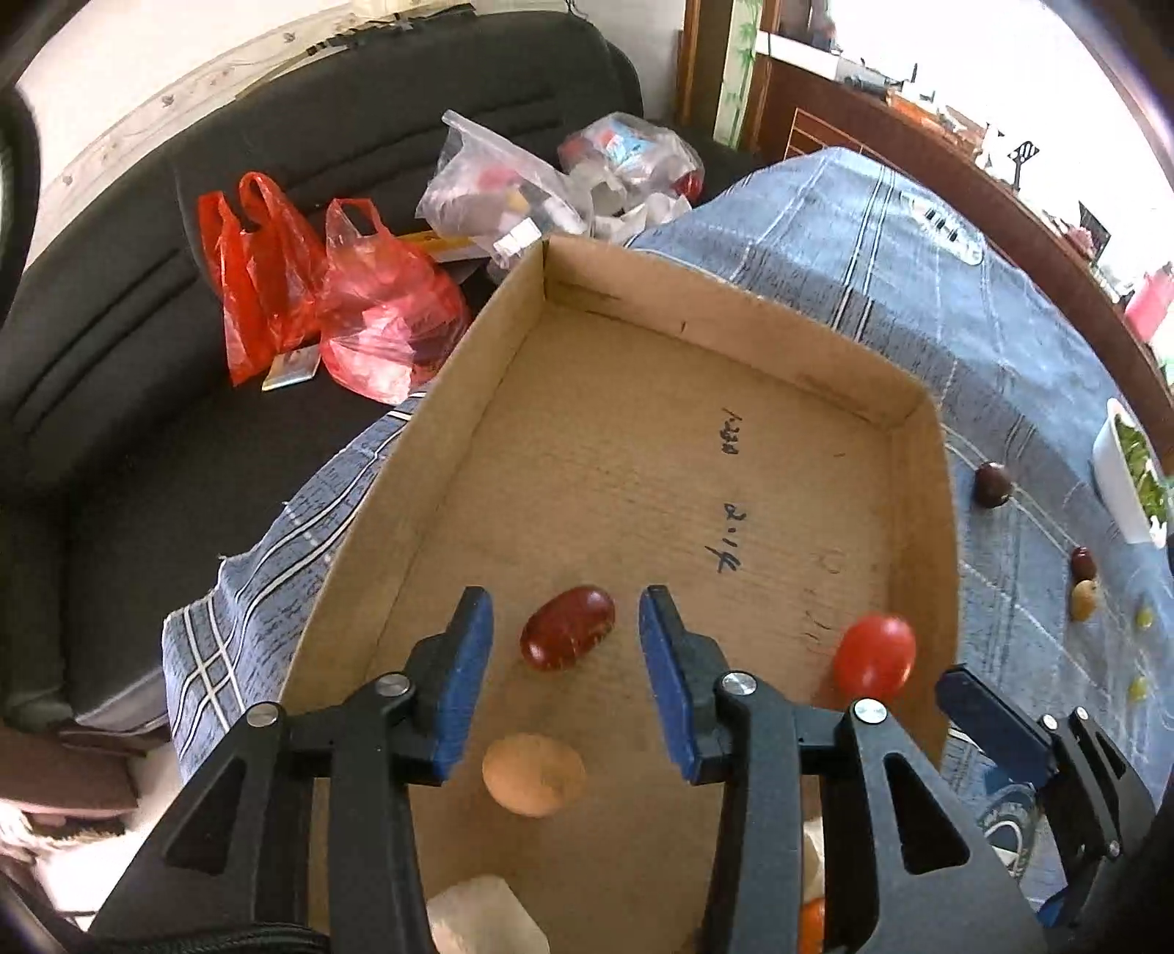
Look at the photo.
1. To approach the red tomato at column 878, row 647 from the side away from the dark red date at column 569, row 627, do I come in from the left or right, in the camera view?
right
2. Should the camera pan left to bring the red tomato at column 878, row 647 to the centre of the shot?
no
